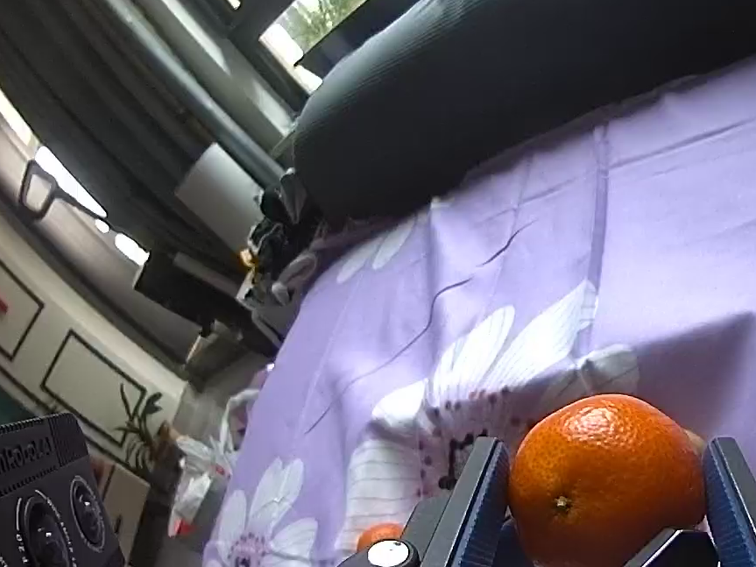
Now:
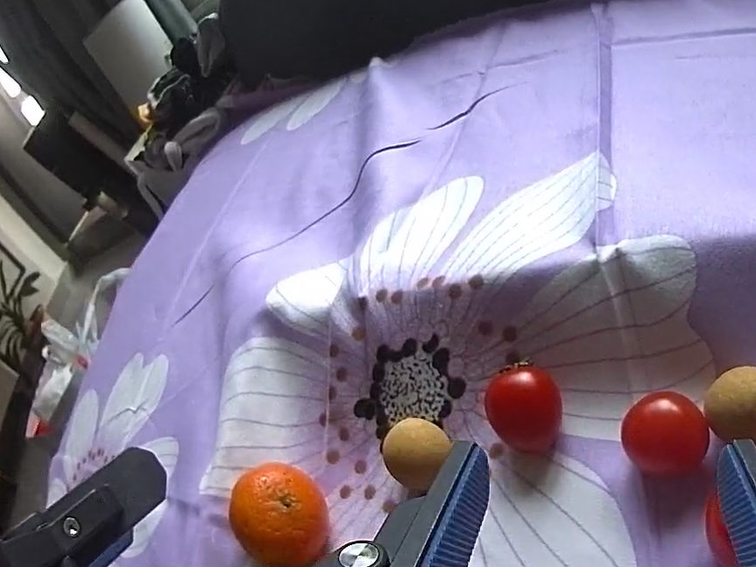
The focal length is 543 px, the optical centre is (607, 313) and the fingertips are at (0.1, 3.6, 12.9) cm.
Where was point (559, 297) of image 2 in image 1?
[556, 396]
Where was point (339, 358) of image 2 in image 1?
[425, 450]
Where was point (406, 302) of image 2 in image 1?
[463, 409]
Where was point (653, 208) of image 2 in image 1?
[615, 322]
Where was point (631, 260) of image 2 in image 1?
[596, 366]
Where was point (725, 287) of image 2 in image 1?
[659, 376]
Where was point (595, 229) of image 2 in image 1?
[576, 345]
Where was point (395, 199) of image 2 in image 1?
[456, 330]
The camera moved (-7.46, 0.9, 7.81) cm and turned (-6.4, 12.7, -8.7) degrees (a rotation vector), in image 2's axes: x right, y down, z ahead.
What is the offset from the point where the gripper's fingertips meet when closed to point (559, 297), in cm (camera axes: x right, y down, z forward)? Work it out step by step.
Match in image 1: (556, 396)
Lens distortion: small
Without the rotation = (556, 396) rotated by (6.4, -12.7, 8.7) degrees = (423, 319)
Disparity in x = 423 − 559 = -136 px
Pixels from centre = 423 − 607 = -184 px
Depth = (focal length × move right − pixels from centre × move ahead) ÷ disparity = (543 × (-7.46) − (-184) × 7.81) ÷ (-136) = (-4050.78 − (-1437.04)) ÷ (-136) = -2613.74 ÷ (-136) = 19.2 cm
Right of the camera = (x − centre x) × depth ÷ focal length = (559 − 607) × 19.2 ÷ 543 = -1.7 cm
Down from the camera = (y − centre y) × depth ÷ focal length = (297 − 313) × 19.2 ÷ 543 = -0.6 cm
From the fingertips = (right, down, depth) − fingertips = (-1.7, -0.6, 19.2) − (0.1, 3.6, 12.9) = (-1.8, -4.2, 6.3) cm
Between the fingers? no
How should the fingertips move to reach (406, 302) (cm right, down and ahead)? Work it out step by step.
Match in image 1: (463, 409)
Lens distortion: small
Without the rotation = (463, 409) rotated by (6.4, -12.7, 8.7) degrees = (317, 319)
Disparity in x = 317 − 406 = -89 px
Pixels from centre = 317 − 607 = -290 px
Depth = (focal length × move right − pixels from centre × move ahead) ÷ disparity = (543 × (-7.46) − (-290) × 7.81) ÷ (-89) = (-4050.78 − (-2264.9)) ÷ (-89) = -1785.88 ÷ (-89) = 20.1 cm
Right of the camera ≈ -7.8 cm
Down from the camera ≈ -0.4 cm
From the fingertips = (right, down, depth) − fingertips = (-7.8, -0.4, 20.1) − (0.1, 3.6, 12.9) = (-7.9, -4.0, 7.2) cm
Between the fingers? no
